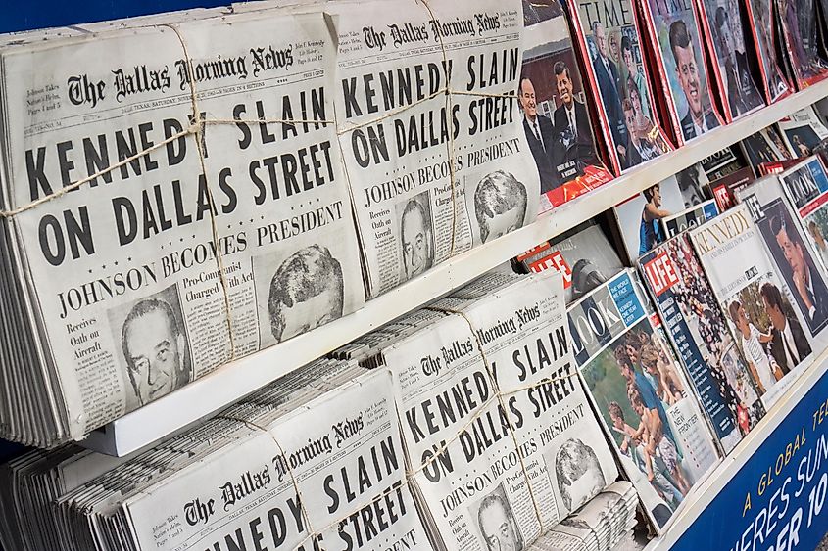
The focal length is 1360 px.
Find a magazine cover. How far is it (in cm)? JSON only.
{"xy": [641, 397], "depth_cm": 183.2}
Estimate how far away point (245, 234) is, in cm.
128.4
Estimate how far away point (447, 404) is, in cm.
151.3
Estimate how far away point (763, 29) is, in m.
2.219
